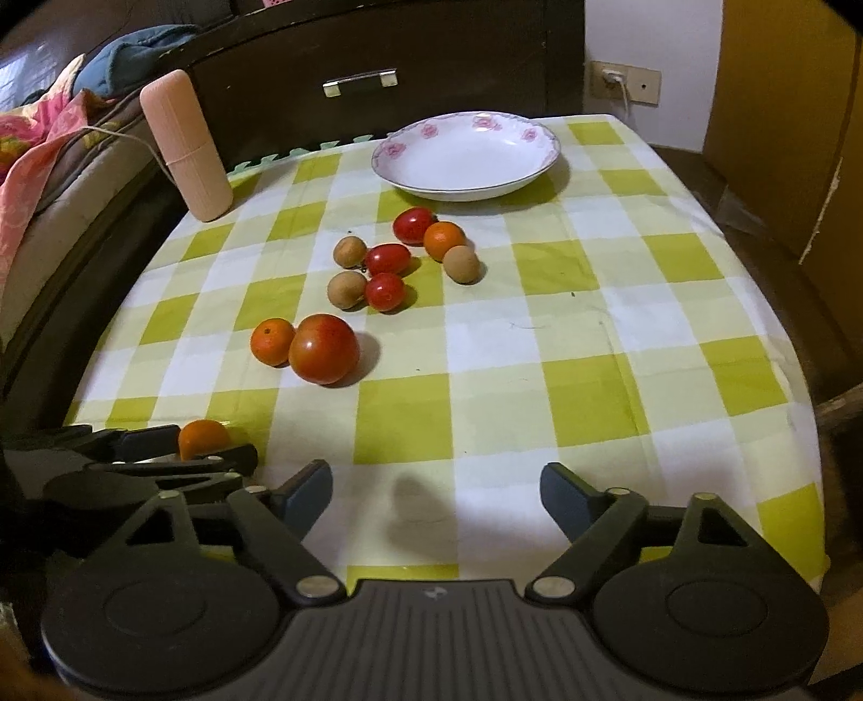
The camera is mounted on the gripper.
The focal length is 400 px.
Q1. Quick one: in the image, is the white flowered plate seen at [459, 157] down or up from the large red tomato seen at [324, 349]?
A1. Up.

Q2. The large red tomato seen at [324, 349] is the target. Which way does the white flowered plate seen at [459, 157] have to move in the image to reach it, right or left?
A2. Left.

Q3. Is the large red tomato seen at [324, 349] slimmer than 2 centimetres?
A3. Nope.

Q4. Is the large red tomato seen at [324, 349] supposed to come closer to the camera or go farther from the camera to get to the white flowered plate seen at [459, 157]?
A4. Farther.

